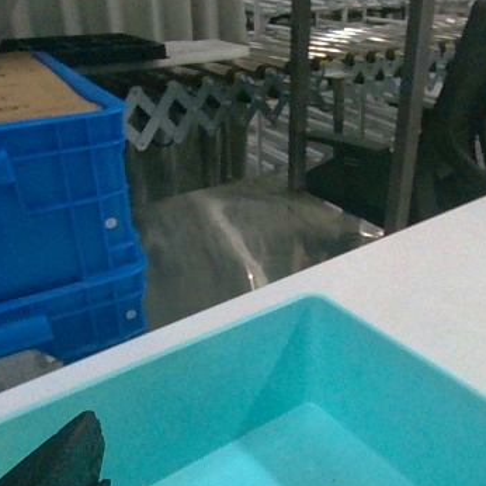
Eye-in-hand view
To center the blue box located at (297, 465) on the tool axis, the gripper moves 0.3 cm left and 24.5 cm down.
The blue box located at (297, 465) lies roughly 32.5 cm from the fingertips.
